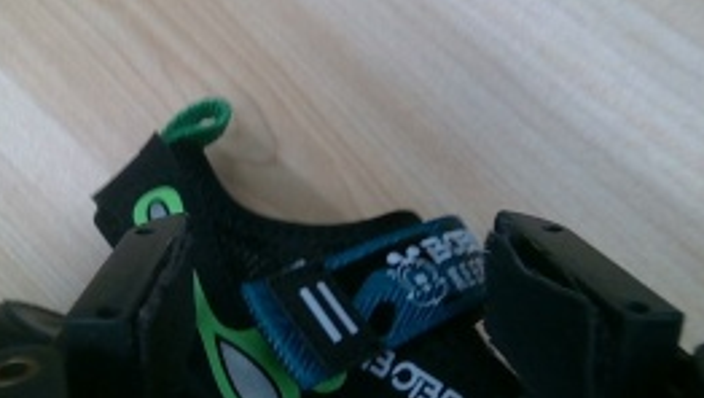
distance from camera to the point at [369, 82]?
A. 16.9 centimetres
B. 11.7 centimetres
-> A.
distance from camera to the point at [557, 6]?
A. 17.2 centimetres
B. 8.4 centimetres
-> A.
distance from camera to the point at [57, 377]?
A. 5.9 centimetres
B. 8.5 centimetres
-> A.
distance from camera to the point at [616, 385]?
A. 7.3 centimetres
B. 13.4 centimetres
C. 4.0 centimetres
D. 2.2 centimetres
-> A.
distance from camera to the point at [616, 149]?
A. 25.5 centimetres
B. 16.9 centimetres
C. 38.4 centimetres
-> B.
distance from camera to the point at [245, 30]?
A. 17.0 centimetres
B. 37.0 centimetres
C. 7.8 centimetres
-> A.
